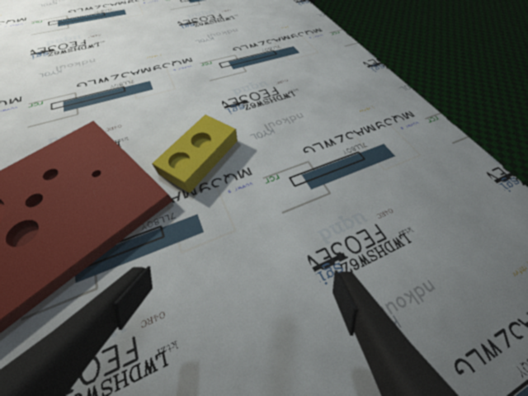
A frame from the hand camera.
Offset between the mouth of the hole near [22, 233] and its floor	6 mm
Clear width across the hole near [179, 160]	17 mm
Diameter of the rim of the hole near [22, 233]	20 mm
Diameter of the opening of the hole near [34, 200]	12 mm
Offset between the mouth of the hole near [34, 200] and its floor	8 mm
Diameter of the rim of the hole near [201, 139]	17 mm
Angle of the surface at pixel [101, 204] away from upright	90 deg
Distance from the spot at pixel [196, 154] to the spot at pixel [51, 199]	110 mm
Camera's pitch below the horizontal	60 deg
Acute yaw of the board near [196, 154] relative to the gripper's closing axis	59 deg
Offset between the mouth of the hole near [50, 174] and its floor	5 mm
